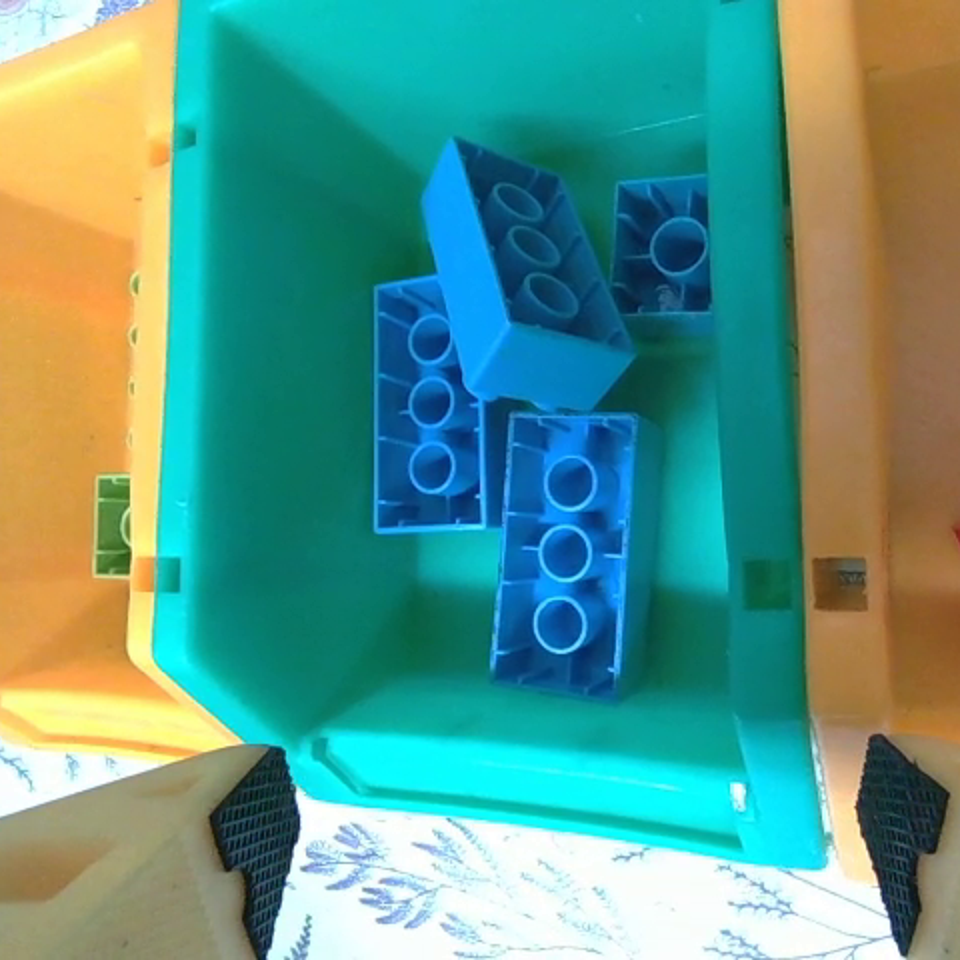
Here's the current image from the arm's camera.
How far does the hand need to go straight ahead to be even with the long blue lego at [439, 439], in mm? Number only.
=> 112
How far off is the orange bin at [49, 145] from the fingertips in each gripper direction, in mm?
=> 136 left / 66 up / 152 forward
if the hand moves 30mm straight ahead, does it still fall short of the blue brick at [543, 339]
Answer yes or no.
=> yes
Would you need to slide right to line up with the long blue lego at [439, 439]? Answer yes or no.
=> no
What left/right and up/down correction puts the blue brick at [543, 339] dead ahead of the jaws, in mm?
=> 5 left / 32 up
